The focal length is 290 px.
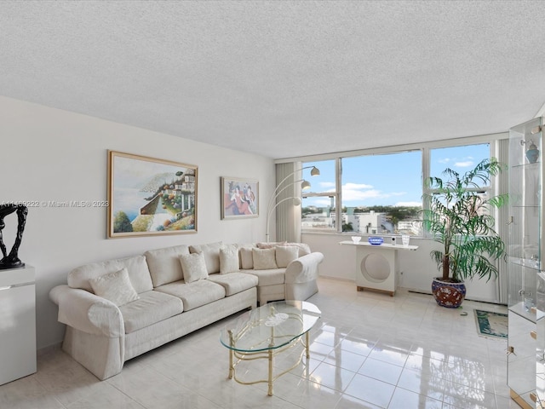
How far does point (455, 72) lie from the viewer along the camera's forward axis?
218 cm

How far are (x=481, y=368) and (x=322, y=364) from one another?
54.3 inches

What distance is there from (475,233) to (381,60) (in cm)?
319

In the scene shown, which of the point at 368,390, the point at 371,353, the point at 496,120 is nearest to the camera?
the point at 368,390

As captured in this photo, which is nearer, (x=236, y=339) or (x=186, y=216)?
(x=236, y=339)

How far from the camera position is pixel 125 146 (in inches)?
138

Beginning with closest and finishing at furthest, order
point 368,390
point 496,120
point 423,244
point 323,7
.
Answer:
point 323,7 < point 368,390 < point 496,120 < point 423,244

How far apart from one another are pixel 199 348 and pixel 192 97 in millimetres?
2459

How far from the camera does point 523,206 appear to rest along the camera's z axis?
2.23 m

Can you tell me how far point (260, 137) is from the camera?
423cm

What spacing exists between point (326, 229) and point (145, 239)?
3450 mm

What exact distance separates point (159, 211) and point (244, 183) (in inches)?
72.3

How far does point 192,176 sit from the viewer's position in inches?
170

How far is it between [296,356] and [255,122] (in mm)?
2583

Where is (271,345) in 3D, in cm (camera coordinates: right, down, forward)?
(-1, 107, 217)

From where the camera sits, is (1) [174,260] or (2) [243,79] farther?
(1) [174,260]

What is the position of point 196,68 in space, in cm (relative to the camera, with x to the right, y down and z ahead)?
(-56, -101, 212)

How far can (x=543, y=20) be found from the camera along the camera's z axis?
158 centimetres

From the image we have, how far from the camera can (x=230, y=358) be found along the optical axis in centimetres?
238

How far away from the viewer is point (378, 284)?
4602 millimetres

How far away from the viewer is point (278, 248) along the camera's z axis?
454 cm

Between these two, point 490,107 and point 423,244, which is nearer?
point 490,107

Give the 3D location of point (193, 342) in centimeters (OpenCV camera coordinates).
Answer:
(-83, 145, 300)
